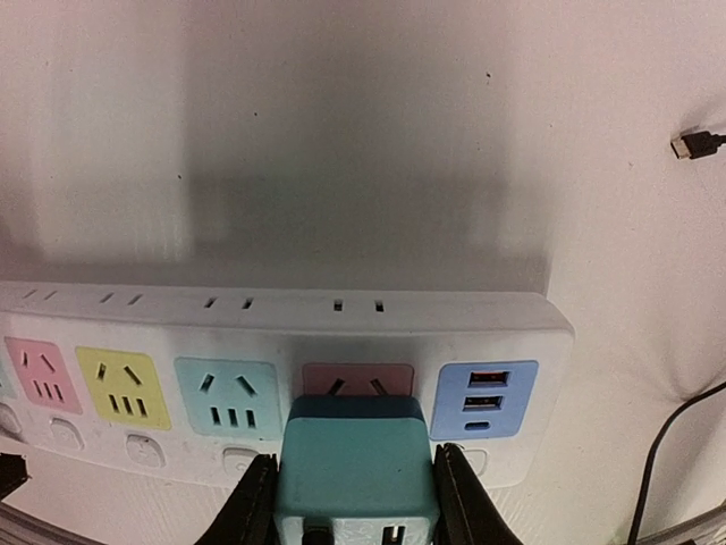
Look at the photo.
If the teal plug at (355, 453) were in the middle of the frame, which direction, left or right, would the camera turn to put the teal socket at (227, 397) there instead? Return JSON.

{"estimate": "left"}

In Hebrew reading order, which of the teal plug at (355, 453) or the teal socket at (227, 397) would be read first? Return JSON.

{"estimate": "the teal plug"}

